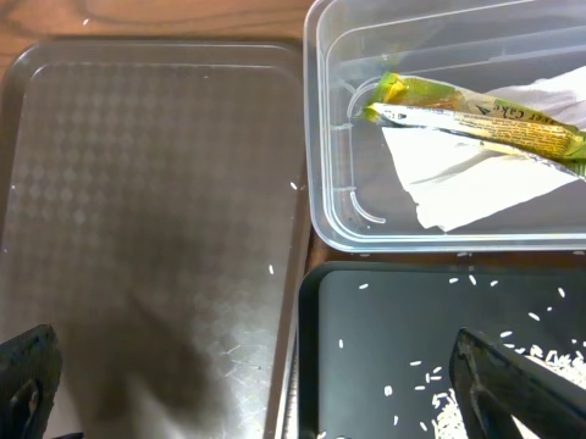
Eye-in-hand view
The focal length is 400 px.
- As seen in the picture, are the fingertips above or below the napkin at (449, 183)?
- Below
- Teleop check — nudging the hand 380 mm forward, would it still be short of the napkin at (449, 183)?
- No
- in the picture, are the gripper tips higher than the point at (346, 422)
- Yes
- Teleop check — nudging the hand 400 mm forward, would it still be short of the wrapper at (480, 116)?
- No
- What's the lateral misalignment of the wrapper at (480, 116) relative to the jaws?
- 14.2 cm right
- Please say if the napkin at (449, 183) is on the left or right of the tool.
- Right
